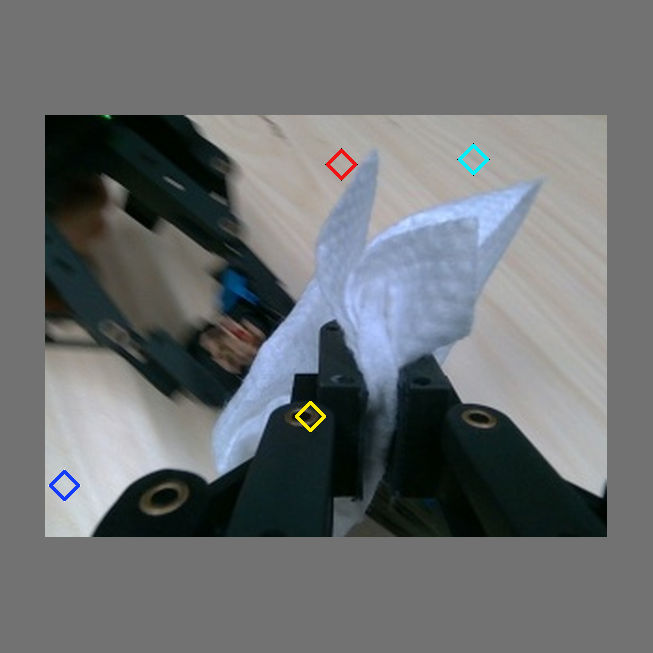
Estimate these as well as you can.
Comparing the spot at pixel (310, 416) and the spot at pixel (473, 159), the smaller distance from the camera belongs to the spot at pixel (310, 416).
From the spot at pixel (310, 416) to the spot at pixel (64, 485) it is 0.144 m.
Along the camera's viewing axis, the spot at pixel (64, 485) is 0.161 m out.
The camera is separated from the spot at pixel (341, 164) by 0.270 m.
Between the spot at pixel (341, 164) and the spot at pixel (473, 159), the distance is 0.093 m.
